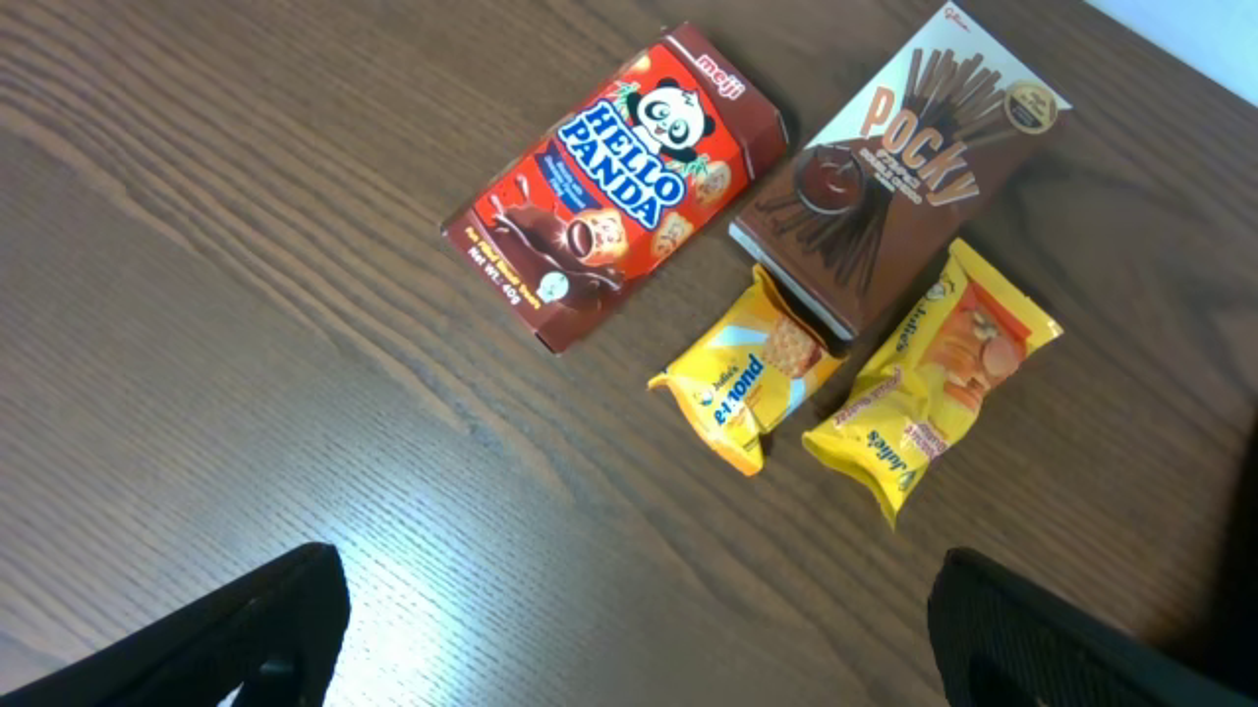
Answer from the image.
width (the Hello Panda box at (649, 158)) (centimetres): 7.2
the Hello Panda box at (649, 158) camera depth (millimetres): 269
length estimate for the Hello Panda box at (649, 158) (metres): 0.139
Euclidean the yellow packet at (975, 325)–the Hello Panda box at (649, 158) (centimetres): 15.9
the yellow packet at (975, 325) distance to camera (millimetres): 277
